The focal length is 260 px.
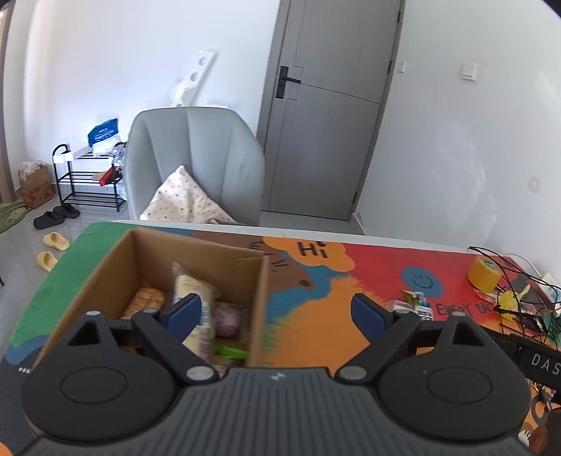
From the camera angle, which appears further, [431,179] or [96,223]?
[431,179]

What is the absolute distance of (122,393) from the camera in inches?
1.79

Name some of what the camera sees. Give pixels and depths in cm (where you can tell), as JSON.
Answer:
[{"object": "grey chair", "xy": [197, 165], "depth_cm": 81.4}, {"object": "long pale cake packet", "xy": [190, 291]}, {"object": "cardboard box", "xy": [257, 281]}]

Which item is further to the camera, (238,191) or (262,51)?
(262,51)

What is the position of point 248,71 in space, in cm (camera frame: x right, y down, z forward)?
(-18.8, -107.3, 146.2)

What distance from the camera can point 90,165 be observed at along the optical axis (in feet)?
5.350

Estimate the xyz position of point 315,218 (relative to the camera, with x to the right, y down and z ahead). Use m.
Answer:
(0.318, -0.136, 2.115)

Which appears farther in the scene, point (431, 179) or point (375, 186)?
point (375, 186)

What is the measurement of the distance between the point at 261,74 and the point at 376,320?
5.779 ft

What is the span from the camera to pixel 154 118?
680mm

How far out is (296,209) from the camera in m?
2.064

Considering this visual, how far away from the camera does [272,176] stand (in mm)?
1896

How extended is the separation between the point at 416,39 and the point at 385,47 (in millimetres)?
284

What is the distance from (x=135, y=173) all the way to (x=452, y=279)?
0.818 m

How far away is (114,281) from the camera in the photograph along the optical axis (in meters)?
0.227

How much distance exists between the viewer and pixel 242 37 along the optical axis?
1.327 meters

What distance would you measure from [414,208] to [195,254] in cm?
133.0

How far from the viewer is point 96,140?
144.9 cm
